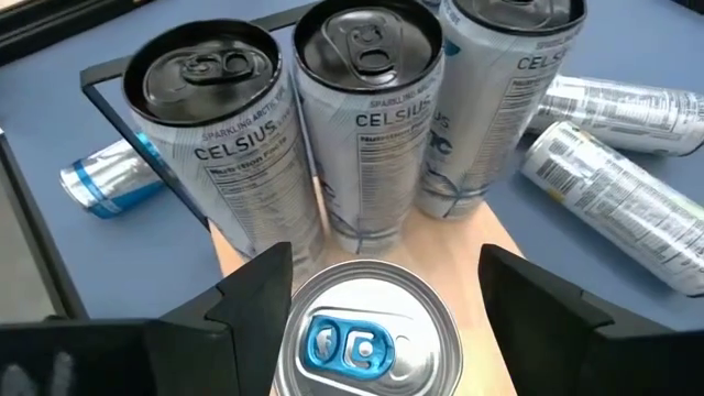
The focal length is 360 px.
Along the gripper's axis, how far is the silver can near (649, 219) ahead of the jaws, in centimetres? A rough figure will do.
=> Around 13 centimetres forward.
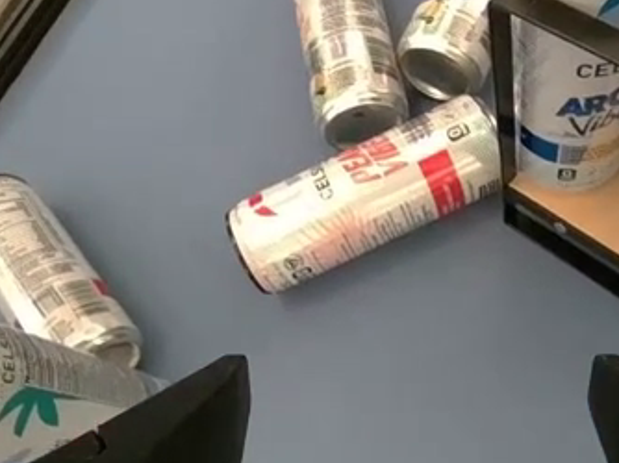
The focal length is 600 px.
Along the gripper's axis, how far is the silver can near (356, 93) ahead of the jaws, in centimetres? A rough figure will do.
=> Around 26 centimetres forward.
